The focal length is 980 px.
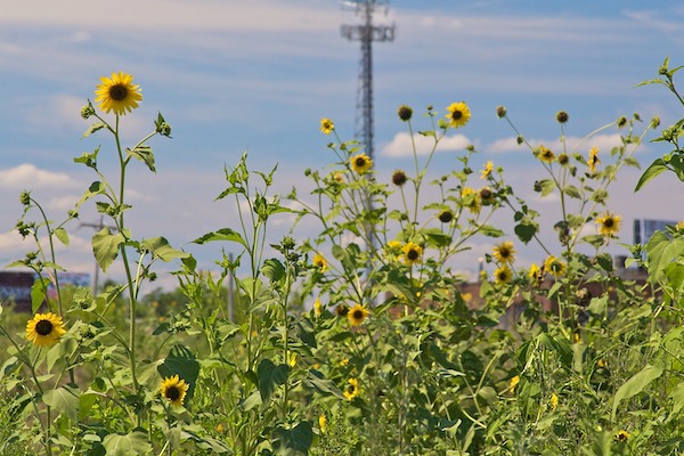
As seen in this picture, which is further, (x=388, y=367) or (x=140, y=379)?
(x=388, y=367)

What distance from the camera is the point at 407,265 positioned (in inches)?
203

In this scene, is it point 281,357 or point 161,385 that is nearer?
point 161,385

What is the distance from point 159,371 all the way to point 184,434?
0.22 metres

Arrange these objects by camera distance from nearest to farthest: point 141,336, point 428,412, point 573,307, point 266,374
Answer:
1. point 266,374
2. point 428,412
3. point 573,307
4. point 141,336

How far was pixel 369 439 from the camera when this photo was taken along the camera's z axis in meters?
2.46

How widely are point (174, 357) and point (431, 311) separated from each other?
67.9 inches

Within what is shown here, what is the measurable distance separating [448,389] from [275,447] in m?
1.27

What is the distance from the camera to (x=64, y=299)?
14.3 metres

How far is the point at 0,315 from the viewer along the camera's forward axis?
3506mm

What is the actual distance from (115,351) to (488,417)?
4.59 ft

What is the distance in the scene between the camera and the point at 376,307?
4730 millimetres

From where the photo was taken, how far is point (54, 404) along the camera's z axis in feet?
10.2

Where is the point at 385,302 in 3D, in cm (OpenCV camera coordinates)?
(21, 36, 476)

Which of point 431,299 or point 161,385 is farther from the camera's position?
point 431,299

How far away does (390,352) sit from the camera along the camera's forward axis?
4246 mm

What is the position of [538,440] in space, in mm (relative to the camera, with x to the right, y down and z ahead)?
(469, 507, 2348)

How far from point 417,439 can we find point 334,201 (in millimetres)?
2475

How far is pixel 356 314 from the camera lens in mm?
4684

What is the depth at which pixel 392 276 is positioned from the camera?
471 cm

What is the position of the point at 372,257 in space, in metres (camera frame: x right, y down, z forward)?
(0.15, 0.15, 5.02)

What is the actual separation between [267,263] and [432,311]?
1.53 metres

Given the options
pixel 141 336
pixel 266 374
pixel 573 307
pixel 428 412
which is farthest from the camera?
pixel 141 336
